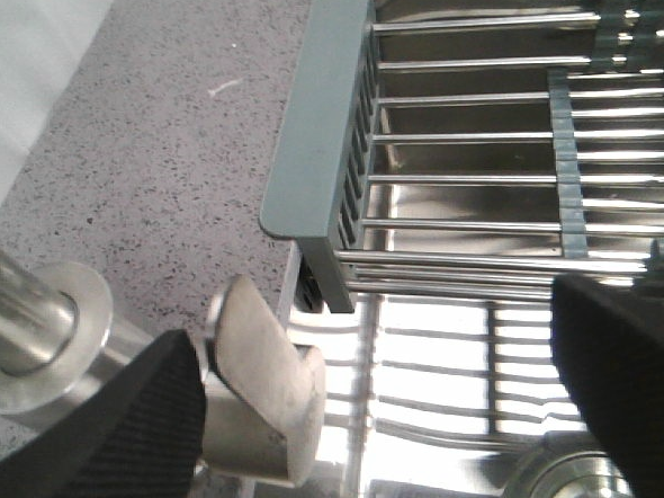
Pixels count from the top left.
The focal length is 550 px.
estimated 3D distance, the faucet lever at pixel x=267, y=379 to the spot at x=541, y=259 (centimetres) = 17.1
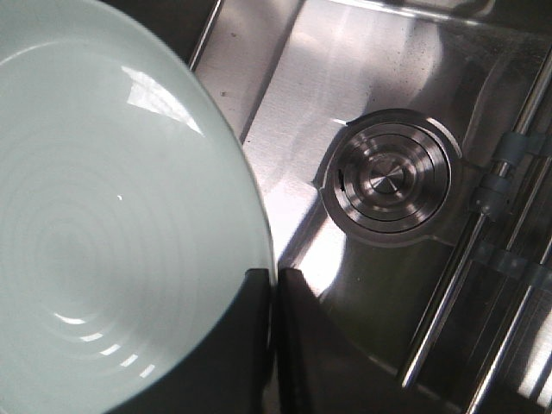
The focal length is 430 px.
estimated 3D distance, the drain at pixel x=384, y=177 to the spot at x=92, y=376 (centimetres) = 31.0
